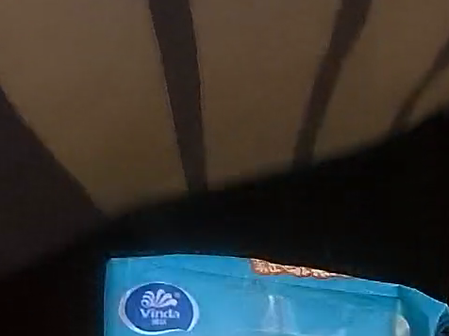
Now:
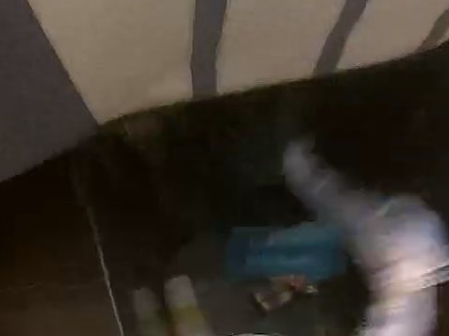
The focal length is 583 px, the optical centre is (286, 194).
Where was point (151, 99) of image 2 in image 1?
[150, 194]
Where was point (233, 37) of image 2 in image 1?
[212, 144]
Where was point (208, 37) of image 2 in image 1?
[190, 146]
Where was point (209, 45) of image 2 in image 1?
[193, 152]
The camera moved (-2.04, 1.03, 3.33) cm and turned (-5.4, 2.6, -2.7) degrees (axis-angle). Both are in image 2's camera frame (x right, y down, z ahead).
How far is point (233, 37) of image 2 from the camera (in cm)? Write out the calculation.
In image 1: (212, 144)
Lens distortion: too large to triangulate
Estimated depth ≈ 19.1 cm
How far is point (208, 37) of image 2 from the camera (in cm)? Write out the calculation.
In image 1: (190, 146)
Lens distortion: too large to triangulate
Estimated depth ≈ 18.6 cm
